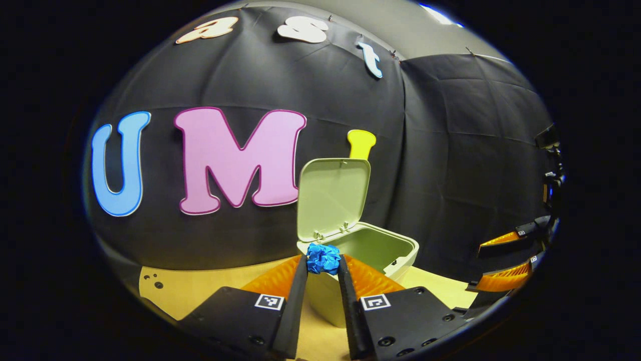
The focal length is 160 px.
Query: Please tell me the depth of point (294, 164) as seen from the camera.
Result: 42.0 cm.
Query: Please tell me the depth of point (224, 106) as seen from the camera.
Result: 27.8 cm.
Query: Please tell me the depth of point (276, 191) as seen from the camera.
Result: 40.7 cm.
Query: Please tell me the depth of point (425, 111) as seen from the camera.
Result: 70.3 cm.
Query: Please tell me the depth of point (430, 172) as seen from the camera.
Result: 71.0 cm.
